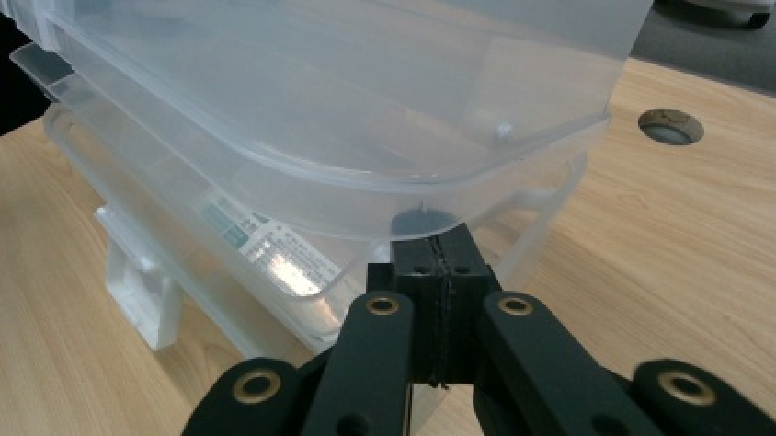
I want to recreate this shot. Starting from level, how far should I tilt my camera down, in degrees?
51
